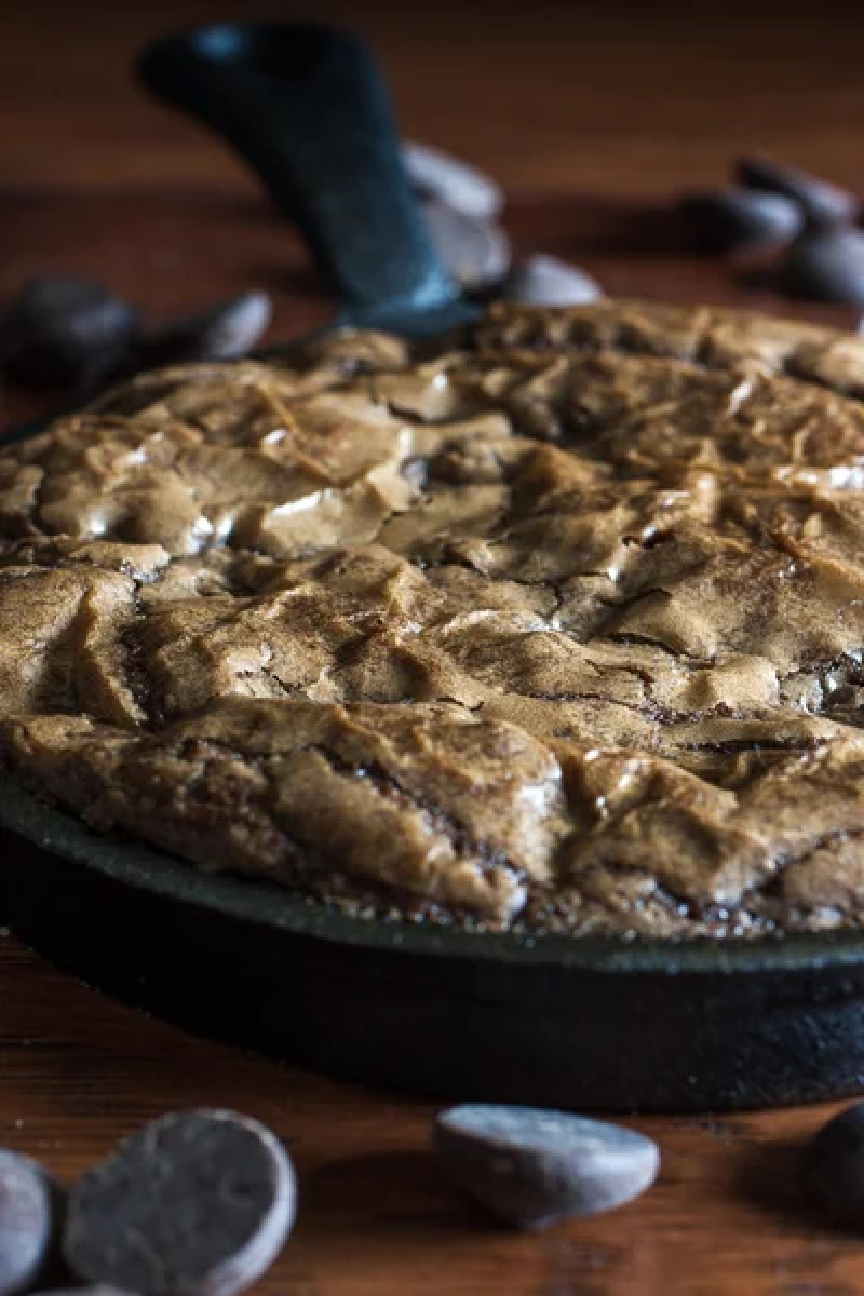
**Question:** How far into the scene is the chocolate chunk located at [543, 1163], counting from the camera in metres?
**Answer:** 0.330 m

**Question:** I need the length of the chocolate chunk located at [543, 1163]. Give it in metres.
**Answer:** 0.024 m

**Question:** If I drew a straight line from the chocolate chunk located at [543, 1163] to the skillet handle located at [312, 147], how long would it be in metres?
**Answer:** 0.239 m

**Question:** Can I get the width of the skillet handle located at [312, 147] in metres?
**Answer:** 0.026 m

